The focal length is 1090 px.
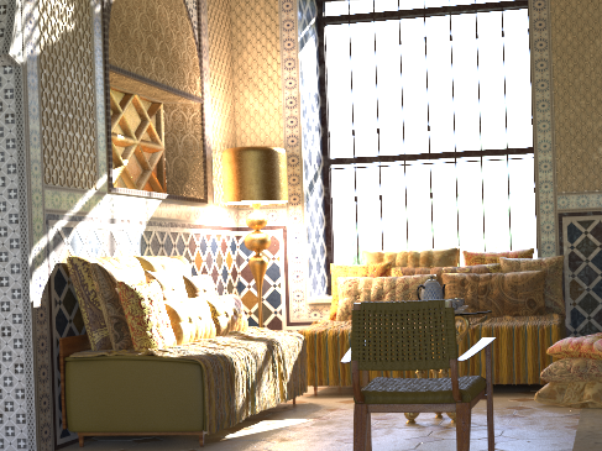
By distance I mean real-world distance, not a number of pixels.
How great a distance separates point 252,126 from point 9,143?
5.06 meters

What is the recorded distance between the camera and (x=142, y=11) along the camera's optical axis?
11.2m

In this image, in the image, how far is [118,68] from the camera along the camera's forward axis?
10.6m

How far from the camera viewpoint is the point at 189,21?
12.4 m

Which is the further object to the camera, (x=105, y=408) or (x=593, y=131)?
(x=593, y=131)

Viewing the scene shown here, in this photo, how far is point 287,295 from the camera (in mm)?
13448

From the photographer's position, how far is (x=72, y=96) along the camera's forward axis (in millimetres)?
9718

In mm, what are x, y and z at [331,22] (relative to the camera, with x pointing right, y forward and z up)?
(413, 14425, 2648)

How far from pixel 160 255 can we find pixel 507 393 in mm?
3907

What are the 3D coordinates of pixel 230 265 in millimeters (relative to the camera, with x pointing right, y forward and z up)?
(-843, 13317, -481)

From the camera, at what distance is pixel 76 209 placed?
380 inches

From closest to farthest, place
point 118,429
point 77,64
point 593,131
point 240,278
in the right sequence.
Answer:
1. point 118,429
2. point 77,64
3. point 593,131
4. point 240,278

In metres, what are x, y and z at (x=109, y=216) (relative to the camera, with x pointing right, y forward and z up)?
(-1.75, 10.26, 0.08)

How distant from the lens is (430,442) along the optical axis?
8.54m

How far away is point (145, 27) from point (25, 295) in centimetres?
356

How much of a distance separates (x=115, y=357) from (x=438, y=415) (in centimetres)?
296

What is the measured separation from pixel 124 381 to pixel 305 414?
2218mm

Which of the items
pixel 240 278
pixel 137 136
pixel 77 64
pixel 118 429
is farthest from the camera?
pixel 240 278

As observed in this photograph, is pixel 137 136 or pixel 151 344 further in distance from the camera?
pixel 137 136

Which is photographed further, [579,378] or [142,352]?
[579,378]

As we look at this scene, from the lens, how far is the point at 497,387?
1201cm

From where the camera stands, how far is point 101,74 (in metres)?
10.3

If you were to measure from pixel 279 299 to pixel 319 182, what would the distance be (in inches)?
66.2
